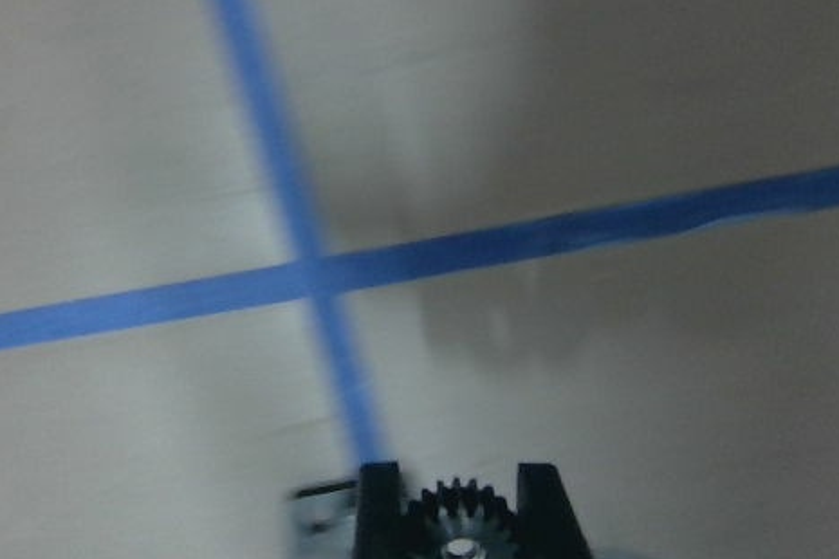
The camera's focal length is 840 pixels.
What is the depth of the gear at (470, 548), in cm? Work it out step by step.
Actual size ≈ 1.8 cm
Endpoints: (412, 548), (515, 548)
Size in the image = 515 - 412 = 103 px
Distance from the camera = focal length × actual size / size in the image = 840 × 1.8 / 103 = 14.7 cm
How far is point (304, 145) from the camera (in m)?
0.20
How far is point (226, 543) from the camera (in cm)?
22.7
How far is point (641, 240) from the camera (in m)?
0.20
